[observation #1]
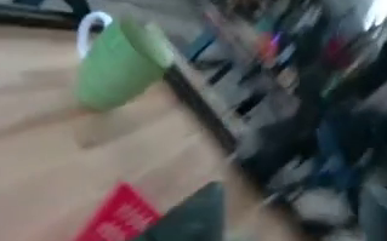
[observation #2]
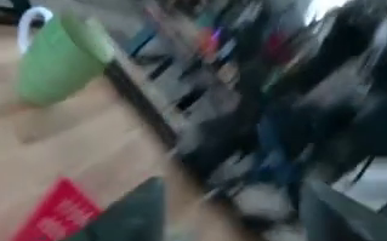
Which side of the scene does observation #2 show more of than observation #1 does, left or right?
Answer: right
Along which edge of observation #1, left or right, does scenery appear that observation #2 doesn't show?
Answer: left
